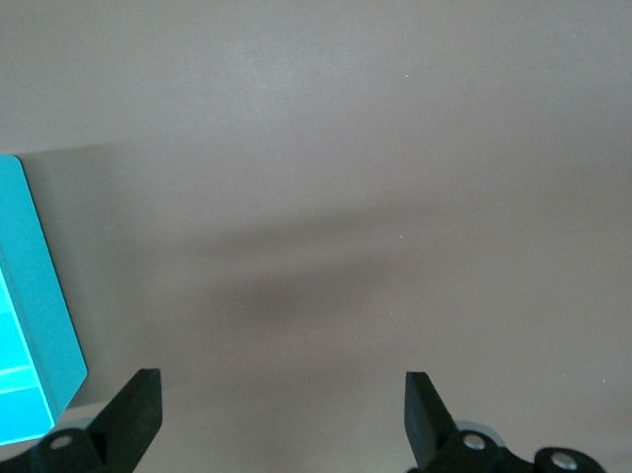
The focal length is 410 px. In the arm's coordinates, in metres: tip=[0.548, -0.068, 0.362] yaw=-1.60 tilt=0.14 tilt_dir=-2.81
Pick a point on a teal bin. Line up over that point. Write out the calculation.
Teal bin: at (36, 367)
Going straight down, the gripper lands at: (288, 207)
Error right in the picture ≈ -0.275 m
Error up in the picture ≈ -0.147 m
Picture right, in the arm's axes = (cos(yaw), sin(yaw)) = (cos(-1.60), sin(-1.60)) = (-0.029, -1.000)
Picture up, in the arm's axes = (-sin(yaw), cos(yaw)) = (1.000, -0.029)
Move = error right · picture right + error up · picture up = -0.275 · (-0.029, -1.000) + (-0.147) · (1.000, -0.029) = (-0.139, 0.279) m
Goal = tip + move = (0.548, -0.068) + (-0.139, 0.279) = (0.409, 0.211) m
Distance to move = √((-0.139)² + 0.279²) = 0.312 m
Lined up before moving (within 0.02 m)? 0.312 ≥ 0.02, so no
